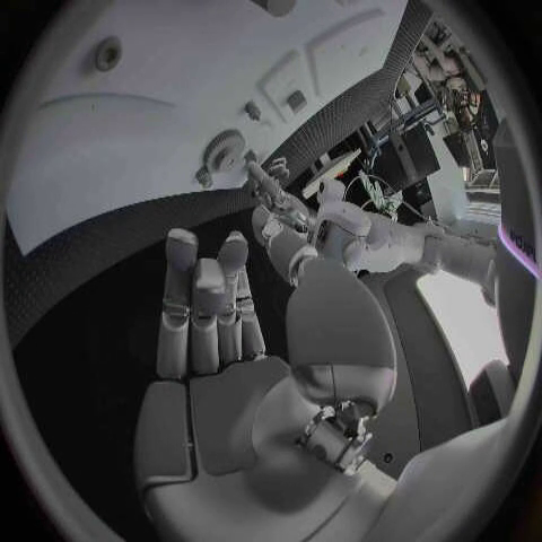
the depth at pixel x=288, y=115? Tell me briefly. 18.6 cm or so.
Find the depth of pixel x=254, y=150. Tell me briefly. It's about 23.4 cm away.
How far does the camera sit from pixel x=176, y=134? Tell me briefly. That's 11.3 cm.
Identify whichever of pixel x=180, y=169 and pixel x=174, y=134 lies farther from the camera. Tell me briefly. The more distant is pixel x=180, y=169.
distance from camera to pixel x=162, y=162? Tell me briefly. Pixel x=162, y=162 sits about 12.8 cm away.
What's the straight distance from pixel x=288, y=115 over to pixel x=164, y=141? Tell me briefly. I get 17.7 cm.
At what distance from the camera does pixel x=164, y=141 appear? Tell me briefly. It's about 10.9 cm away.
